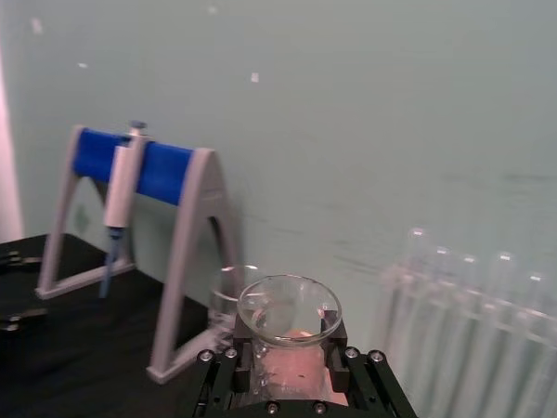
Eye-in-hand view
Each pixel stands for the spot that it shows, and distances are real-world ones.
spatial distance the point at (255, 221) to the point at (421, 39): 295 mm
depth reading for the point at (186, 369): 458 mm
the point at (148, 244) z distance from camera: 673 mm
distance between the point at (472, 390) and the point at (186, 369): 326 mm
the point at (472, 390) distance from lens: 376 mm
